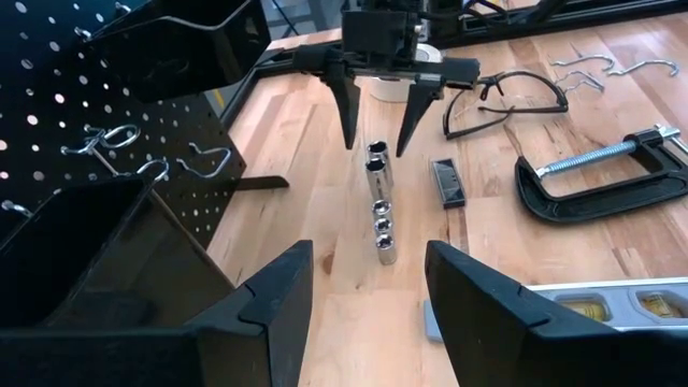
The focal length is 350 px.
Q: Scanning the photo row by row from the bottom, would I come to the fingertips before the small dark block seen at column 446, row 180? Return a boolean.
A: True
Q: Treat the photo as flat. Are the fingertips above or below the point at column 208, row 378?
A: Above
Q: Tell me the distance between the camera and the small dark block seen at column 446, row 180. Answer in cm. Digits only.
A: 38.0
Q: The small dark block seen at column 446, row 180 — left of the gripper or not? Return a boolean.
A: False
